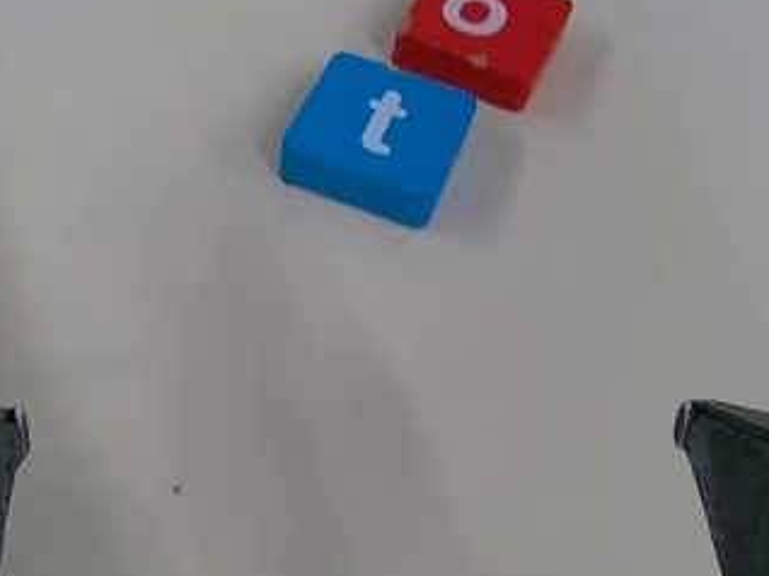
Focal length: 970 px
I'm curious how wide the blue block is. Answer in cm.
3.2 centimetres

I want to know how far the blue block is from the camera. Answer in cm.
18.8 centimetres

